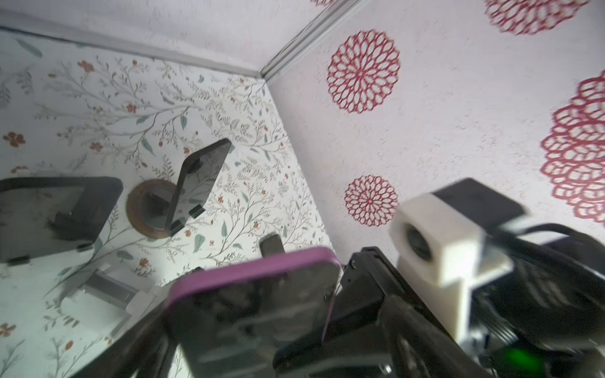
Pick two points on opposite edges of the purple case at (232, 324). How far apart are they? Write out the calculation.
Physical size ~ 7.1 cm
Endpoints: (175, 337), (331, 303)
Size in pixels = sqrt((331 - 175)**2 + (337 - 303)**2) = 160 px
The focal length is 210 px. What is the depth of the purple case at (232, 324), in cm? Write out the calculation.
Distance = focal length * physical size / size in pixels = 210 * 7.1 / 160 = 9.3 cm
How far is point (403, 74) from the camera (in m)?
0.57
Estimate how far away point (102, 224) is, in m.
0.23
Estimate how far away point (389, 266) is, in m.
0.17
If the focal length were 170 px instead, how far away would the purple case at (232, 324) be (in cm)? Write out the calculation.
Distance = focal length * physical size / size in pixels = 170 * 7.1 / 160 = 7.5 cm
